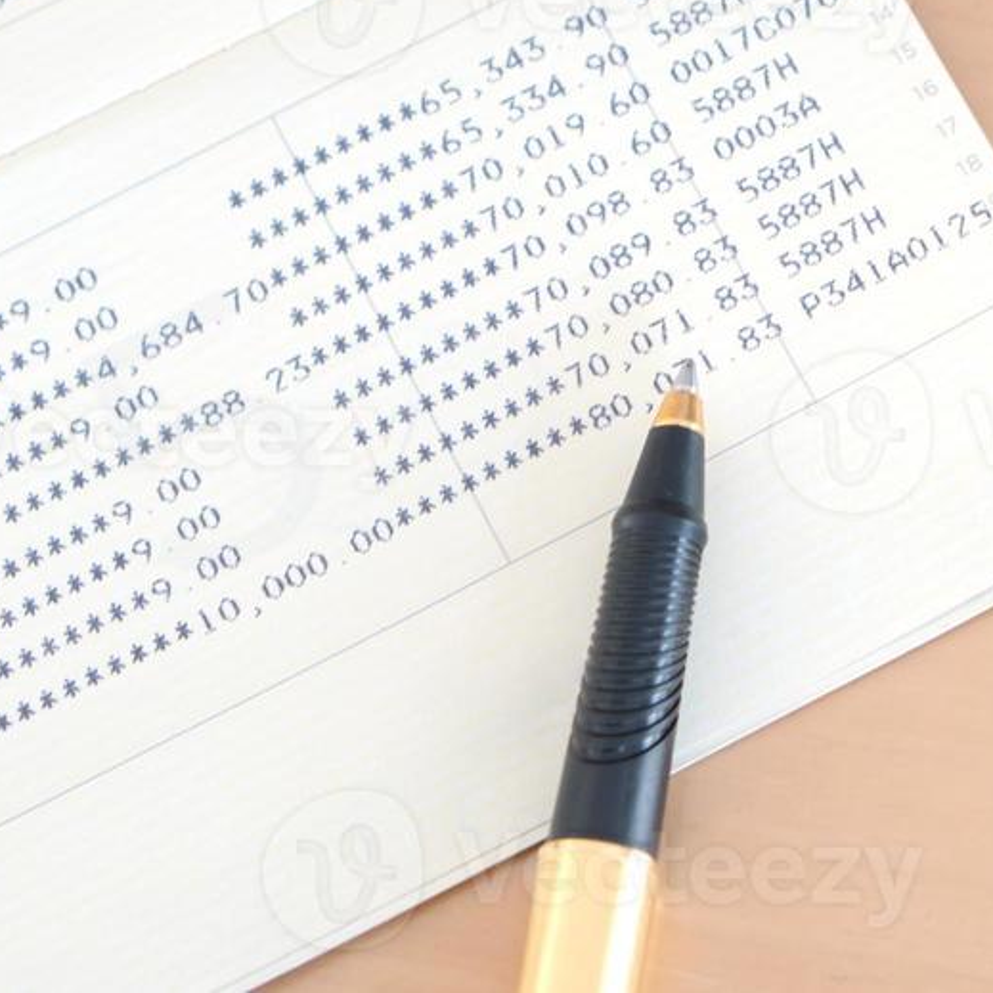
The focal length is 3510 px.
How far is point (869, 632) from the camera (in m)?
0.314
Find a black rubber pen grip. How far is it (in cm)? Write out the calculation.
Pixel: (632, 682)
Opposite edges: (601, 838), (664, 511)
Apparent span = sqrt((664 - 601)^2 + (838 - 511)^2) = 333 px
True span ≈ 2.9 cm
Depth = focal length * true span / apparent span = 3510 * 2.9 / 333 = 30.6 cm
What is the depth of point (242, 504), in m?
0.319
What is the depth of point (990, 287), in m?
0.321
